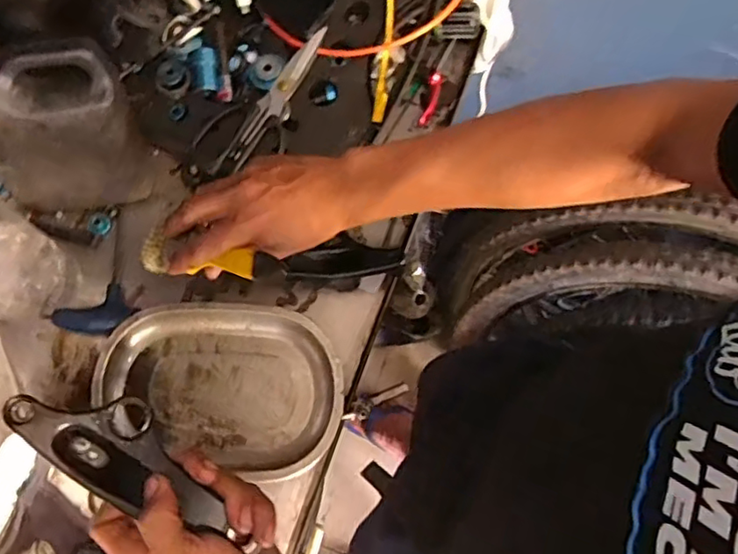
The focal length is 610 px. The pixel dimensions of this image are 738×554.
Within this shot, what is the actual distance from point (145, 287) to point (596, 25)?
65.0cm

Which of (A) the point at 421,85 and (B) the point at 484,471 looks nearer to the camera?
(B) the point at 484,471

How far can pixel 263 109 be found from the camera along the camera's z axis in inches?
22.34

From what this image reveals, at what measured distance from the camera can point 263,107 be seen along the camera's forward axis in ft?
1.864

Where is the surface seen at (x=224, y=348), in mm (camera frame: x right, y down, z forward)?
(-139, 68, 566)

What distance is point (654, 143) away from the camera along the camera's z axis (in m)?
0.423

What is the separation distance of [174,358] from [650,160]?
42.3cm

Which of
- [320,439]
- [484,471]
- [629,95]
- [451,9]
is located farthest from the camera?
[451,9]

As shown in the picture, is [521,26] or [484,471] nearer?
[484,471]

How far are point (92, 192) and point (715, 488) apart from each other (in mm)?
523

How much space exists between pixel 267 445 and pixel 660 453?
354mm

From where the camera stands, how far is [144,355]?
555mm

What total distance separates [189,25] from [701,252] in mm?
744

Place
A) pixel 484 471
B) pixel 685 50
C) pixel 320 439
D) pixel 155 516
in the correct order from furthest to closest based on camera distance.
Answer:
pixel 685 50 → pixel 320 439 → pixel 484 471 → pixel 155 516

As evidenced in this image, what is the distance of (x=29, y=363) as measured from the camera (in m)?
0.543

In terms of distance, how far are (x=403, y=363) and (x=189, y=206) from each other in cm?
105.8

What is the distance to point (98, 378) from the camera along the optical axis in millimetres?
522

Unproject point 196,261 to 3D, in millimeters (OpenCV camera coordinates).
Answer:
(-137, -12, 467)

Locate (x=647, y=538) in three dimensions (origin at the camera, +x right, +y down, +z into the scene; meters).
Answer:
(0.113, 0.108, 0.269)

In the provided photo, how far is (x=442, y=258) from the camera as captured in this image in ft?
3.865

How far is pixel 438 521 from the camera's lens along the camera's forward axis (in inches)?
19.75

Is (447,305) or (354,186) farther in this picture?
(447,305)

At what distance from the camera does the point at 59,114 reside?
45.2 cm
